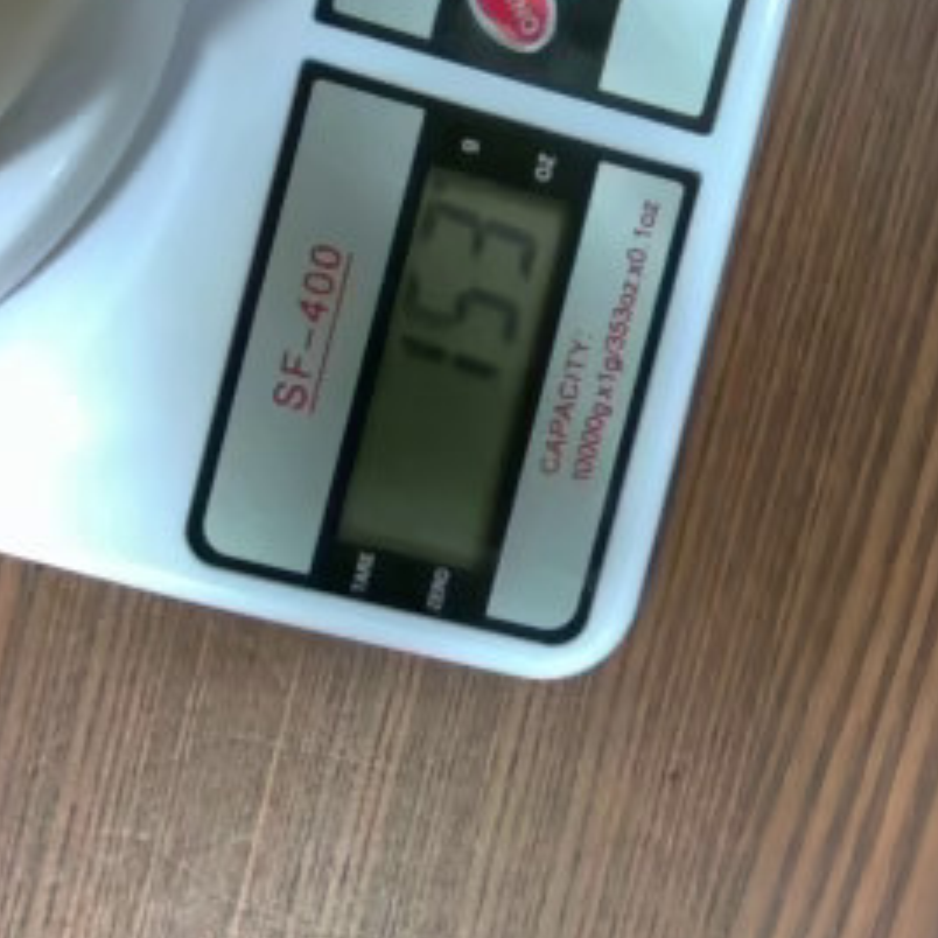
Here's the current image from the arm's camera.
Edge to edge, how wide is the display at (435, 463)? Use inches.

approx. 0.8 in

